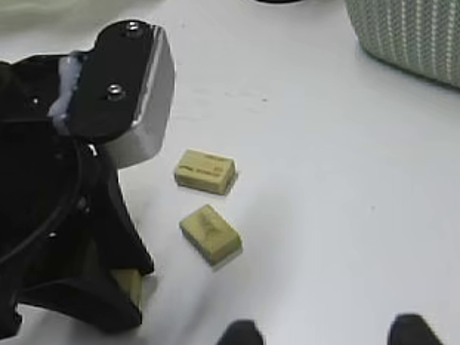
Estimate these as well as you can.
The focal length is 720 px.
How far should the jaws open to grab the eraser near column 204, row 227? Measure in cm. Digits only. 2.2
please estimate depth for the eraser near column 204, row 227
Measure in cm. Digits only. 40.7
